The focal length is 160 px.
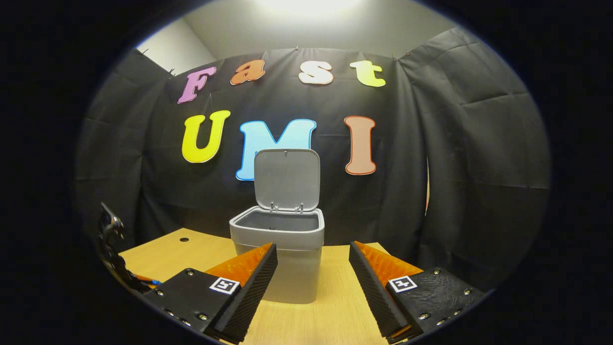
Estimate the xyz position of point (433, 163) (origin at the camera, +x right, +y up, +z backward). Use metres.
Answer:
(0.578, 0.052, -0.556)

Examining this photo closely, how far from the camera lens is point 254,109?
67.6 centimetres

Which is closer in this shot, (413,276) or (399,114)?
(413,276)

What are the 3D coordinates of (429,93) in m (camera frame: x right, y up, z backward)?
(0.620, 0.470, -0.534)

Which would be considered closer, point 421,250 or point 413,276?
point 413,276

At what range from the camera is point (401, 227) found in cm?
65.0

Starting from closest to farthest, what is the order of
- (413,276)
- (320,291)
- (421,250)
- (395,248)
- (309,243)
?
(413,276) < (309,243) < (320,291) < (421,250) < (395,248)

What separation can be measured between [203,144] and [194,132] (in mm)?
119

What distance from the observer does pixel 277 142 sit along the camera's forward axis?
2.130ft

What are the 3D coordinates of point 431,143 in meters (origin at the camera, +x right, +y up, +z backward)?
(0.582, 0.160, -0.565)

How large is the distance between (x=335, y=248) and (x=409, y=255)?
1.424 ft

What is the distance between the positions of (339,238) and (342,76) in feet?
3.10

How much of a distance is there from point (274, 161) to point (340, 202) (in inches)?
15.49

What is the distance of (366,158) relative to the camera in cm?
66.9

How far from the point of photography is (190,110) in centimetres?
68.1

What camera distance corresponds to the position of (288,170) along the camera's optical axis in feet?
1.42

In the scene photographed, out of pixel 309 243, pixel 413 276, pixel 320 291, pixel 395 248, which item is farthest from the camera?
pixel 395 248

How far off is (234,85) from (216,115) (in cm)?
22.5

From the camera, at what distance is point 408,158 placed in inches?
25.33

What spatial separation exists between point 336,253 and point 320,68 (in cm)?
105.9

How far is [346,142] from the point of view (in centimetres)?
66.2

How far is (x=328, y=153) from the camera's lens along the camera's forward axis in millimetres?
659

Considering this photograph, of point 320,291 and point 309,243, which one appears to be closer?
point 309,243
